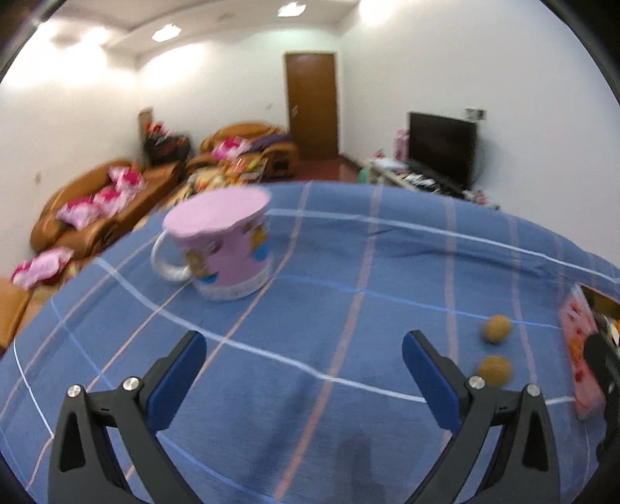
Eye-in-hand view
Where along the depth axis is the pink cartoon mug seen at [221, 248], counting from the camera? No need to be exact. Answer: 18 centimetres
Work out how far the surface at [259, 316] is from the camera's viewpoint. No need to be exact. Answer: 20 centimetres
What's the spatial distance between the surface at [473, 220] and the pink cartoon mug seen at [221, 248]? No need to be exact. Answer: 26 centimetres
From this vantage point, how far off is the surface at [473, 220]? No need to be exact. Answer: 21 centimetres
camera to the surface at [209, 99] distance pls
No need to be exact. Answer: 302 centimetres
So how far away from us is the surface at [404, 131] in this picture? No need to be exact. Answer: 176 centimetres
